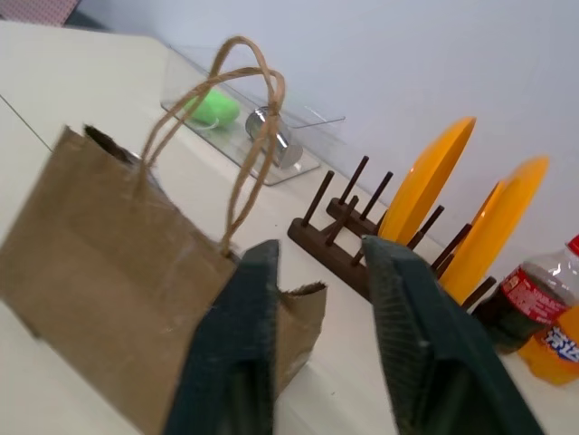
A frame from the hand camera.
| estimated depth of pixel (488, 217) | 300 millimetres. |
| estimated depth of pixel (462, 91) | 494 millimetres. |
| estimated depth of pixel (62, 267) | 220 millimetres. |
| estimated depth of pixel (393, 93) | 546 millimetres. |
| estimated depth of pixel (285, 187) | 517 millimetres. |
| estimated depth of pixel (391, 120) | 559 millimetres. |
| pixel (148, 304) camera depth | 205 millimetres. |
